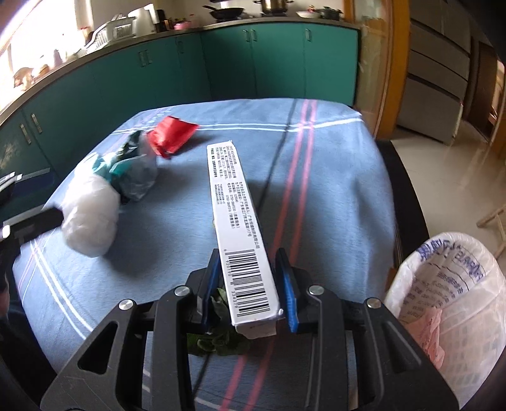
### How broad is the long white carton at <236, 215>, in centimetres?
Probably around 2.3 centimetres.

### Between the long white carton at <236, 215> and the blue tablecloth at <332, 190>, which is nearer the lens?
The long white carton is the nearer one.

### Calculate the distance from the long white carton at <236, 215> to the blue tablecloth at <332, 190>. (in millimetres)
The distance is about 106 millimetres.

